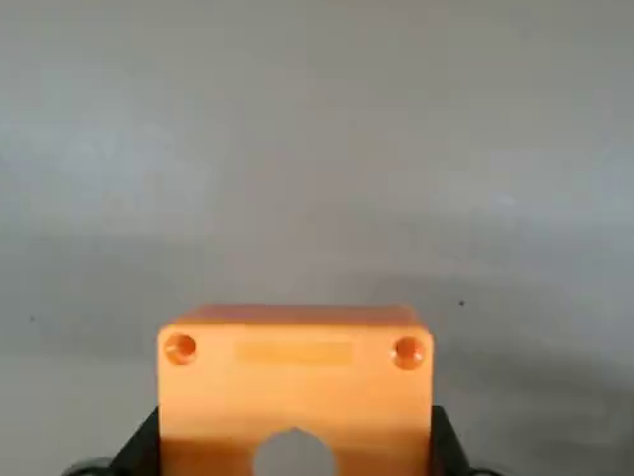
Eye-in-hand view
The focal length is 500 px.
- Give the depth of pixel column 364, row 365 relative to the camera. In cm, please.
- Roughly 12.2 centimeters from the viewpoint.
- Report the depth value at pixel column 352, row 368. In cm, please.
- Roughly 12.2 centimeters.
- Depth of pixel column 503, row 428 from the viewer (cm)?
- 36.1 centimeters from the camera.
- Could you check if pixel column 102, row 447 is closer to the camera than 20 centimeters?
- No.
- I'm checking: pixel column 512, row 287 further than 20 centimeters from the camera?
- Yes.
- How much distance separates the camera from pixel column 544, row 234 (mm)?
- Somewhere near 352 millimeters.
